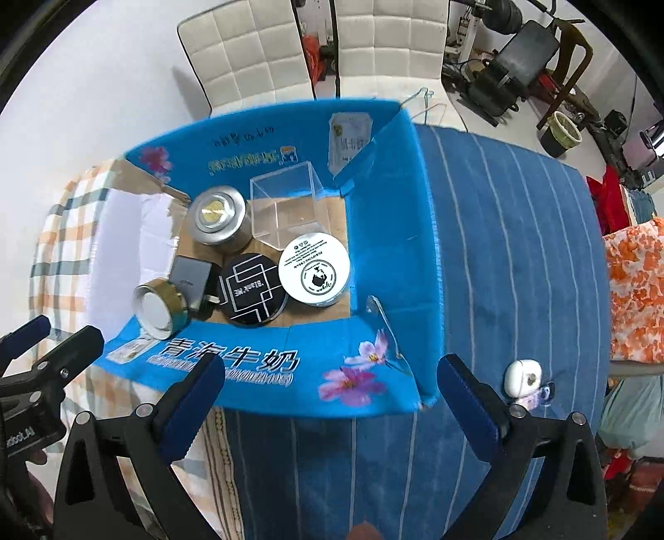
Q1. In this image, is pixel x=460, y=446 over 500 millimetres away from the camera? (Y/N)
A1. N

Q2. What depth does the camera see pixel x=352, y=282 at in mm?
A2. The range from the camera to pixel x=352, y=282 is 270 millimetres.

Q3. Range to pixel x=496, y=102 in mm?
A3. In this image, the depth of pixel x=496, y=102 is roughly 991 millimetres.

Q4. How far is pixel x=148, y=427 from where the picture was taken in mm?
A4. The estimated depth of pixel x=148, y=427 from the camera is 55 millimetres.

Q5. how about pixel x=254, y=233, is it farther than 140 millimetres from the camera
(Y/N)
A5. Y

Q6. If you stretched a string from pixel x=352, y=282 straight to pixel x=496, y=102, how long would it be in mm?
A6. A string stretched from pixel x=352, y=282 to pixel x=496, y=102 would measure 1624 millimetres.

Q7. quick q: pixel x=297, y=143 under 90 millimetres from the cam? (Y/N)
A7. N

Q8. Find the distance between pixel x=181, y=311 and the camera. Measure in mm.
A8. Pixel x=181, y=311 sits 241 millimetres from the camera.

